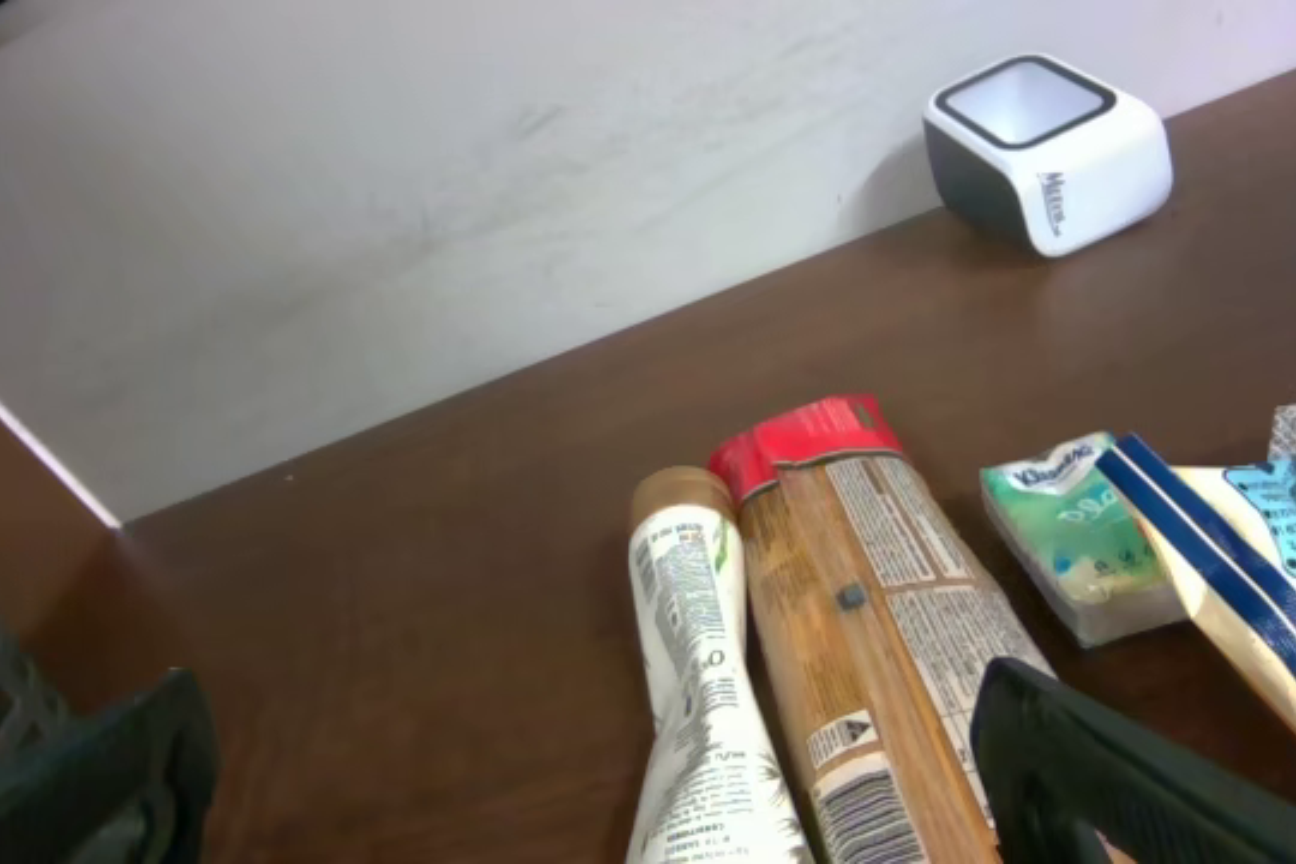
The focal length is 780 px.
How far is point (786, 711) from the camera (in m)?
0.254
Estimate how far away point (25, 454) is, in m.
0.702
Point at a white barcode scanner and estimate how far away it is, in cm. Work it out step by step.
Position in the image: (1045, 145)
Opposite edges: (928, 101), (1154, 208)
Size in the image = sqrt((1154 - 928)^2 + (208 - 101)^2) = 250 px
Actual size ≈ 14.6 cm
Distance from the camera = focal length * actual size / size in the image = 780 * 14.6 / 250 = 45.6 cm
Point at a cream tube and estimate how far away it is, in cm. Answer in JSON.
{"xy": [716, 802], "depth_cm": 22.0}
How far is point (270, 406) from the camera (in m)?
0.680
